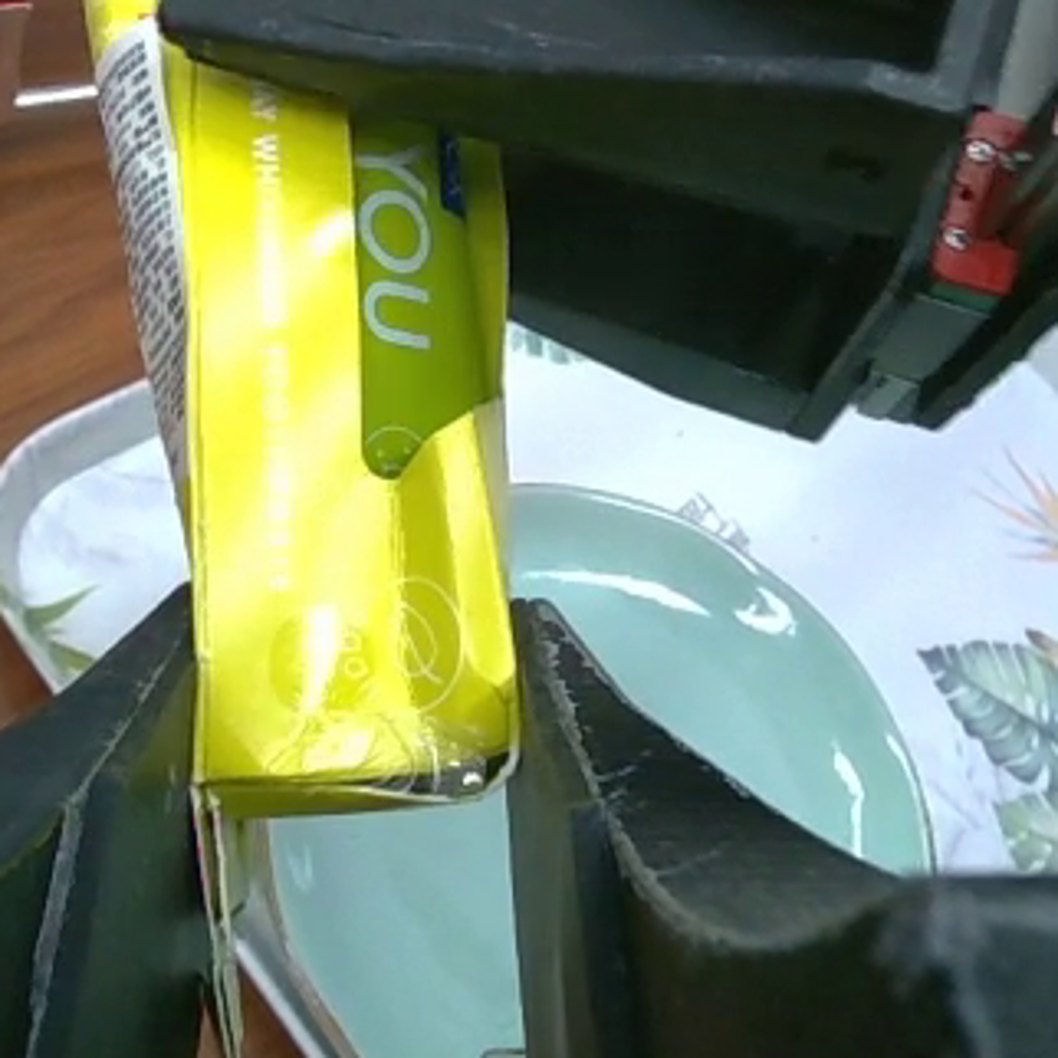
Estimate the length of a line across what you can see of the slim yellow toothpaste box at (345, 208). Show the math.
True size ≈ 4.4 cm
Edges: (122, 226), (502, 197)
Apparent size = √((502 − 122)² + (226 − 197)²) = 381 px
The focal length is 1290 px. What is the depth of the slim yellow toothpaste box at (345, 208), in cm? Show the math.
Depth = focal length × true size ÷ apparent size = 1290 × 4.4 ÷ 381 = 14.9 cm
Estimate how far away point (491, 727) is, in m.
0.124
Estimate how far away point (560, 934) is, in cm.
9.1
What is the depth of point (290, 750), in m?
0.121
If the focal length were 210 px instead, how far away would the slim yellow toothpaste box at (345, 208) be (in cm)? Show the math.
Depth = focal length × true size ÷ apparent size = 210 × 4.4 ÷ 381 = 2.4 cm
